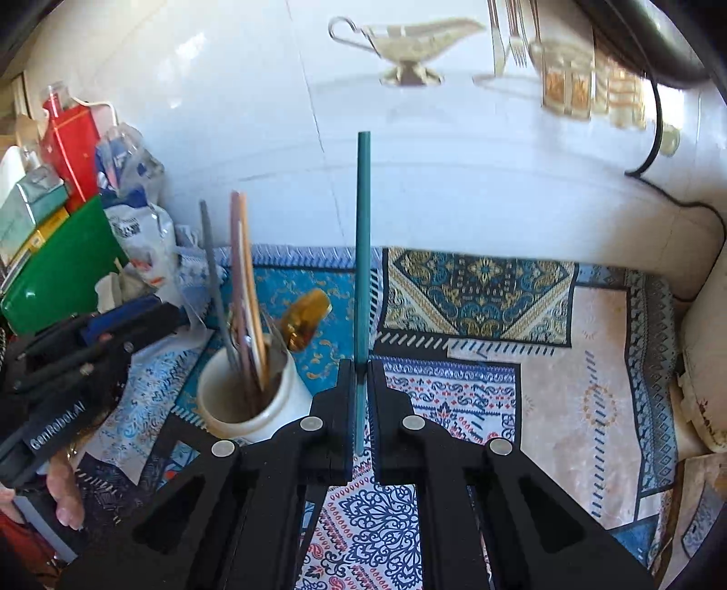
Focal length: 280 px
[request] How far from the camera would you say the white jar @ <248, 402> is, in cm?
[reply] 24.1
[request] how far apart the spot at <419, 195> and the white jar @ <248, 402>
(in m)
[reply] 0.270
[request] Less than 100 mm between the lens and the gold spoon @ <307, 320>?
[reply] no
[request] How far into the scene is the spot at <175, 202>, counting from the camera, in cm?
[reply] 36.8
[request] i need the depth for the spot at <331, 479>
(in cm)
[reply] 6.6
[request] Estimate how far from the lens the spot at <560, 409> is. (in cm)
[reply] 21.8
